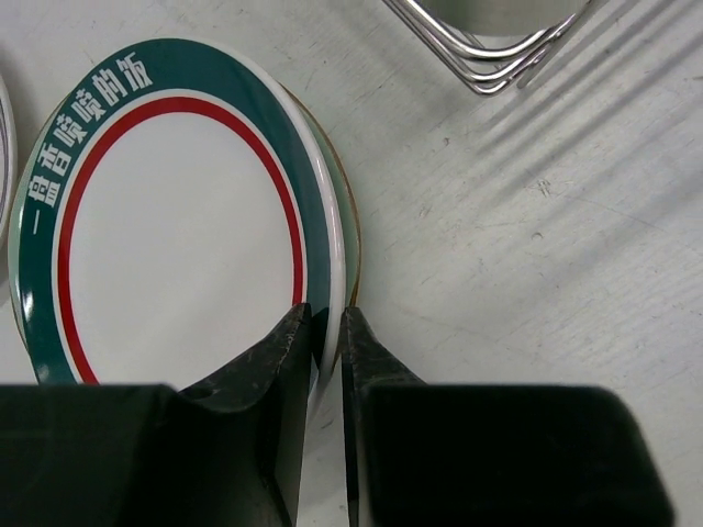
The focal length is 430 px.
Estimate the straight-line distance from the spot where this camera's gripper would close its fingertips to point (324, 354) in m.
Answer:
0.013

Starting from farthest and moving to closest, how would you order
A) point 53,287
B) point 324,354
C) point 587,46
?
point 53,287
point 587,46
point 324,354

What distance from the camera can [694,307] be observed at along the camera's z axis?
16.3 centimetres

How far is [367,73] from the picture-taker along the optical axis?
0.197 meters

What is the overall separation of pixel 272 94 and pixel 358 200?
6.0cm

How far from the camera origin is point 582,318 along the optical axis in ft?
0.571

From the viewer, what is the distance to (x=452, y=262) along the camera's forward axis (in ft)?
0.618

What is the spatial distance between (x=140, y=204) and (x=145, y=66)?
65 mm

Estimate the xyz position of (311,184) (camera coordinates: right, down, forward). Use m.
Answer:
(-0.011, -0.030, 0.155)

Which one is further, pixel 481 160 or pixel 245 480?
pixel 481 160

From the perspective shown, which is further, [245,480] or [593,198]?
[593,198]

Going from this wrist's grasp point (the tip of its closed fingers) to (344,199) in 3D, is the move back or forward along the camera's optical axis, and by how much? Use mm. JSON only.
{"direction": "forward", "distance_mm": 23}

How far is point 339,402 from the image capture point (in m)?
0.205

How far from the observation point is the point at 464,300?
187 mm

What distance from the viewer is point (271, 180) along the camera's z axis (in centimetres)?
18.7

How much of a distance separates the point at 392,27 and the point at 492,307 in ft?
0.434

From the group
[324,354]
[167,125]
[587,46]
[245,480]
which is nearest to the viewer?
[245,480]

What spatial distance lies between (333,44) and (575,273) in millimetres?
148

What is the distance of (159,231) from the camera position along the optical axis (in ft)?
0.710

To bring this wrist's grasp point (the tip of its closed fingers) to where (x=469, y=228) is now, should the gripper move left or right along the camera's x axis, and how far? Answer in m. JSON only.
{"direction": "right", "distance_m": 0.060}

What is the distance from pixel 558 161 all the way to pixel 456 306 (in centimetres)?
7.3

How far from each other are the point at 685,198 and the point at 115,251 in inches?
10.15

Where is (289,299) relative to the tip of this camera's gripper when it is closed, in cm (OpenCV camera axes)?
(-1.9, -0.3, 4.3)

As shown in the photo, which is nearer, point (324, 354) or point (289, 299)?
point (324, 354)

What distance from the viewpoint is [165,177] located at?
0.692 feet

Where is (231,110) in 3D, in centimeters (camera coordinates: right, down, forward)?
(-4.8, -6.7, 18.4)

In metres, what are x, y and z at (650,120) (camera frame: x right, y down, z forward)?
(0.120, -0.057, 0.166)
